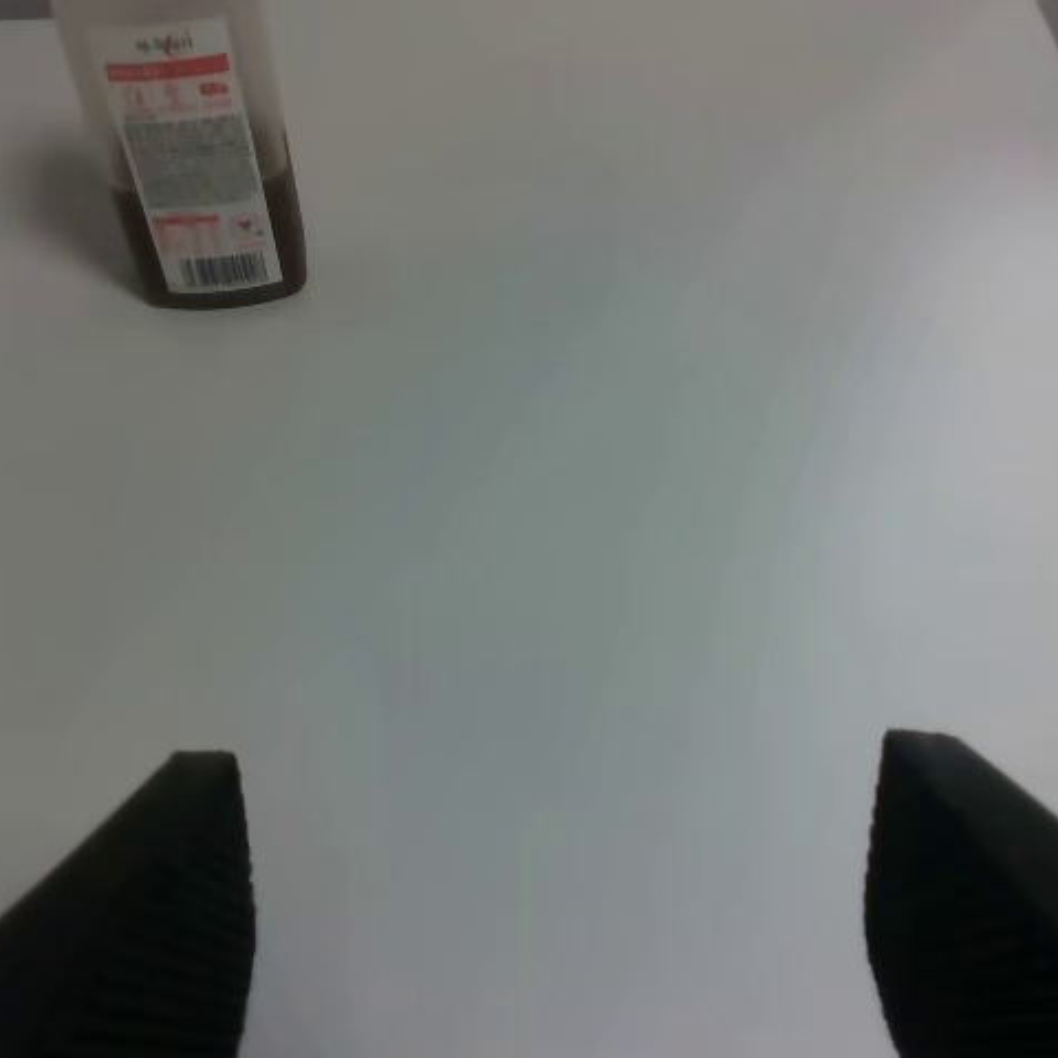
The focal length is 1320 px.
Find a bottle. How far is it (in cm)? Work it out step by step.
Location: (175, 78)
Opposite edges: (103, 162), (282, 125)
Apparent size = sqrt((282 - 103)^2 + (162 - 125)^2) = 183 px
Actual size: about 6.1 cm
Distance = focal length * actual size / apparent size = 1320 * 6.1 / 183 = 44.0 cm
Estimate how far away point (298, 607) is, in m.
0.42
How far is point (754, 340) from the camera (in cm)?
49.0
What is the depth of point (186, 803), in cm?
10.2
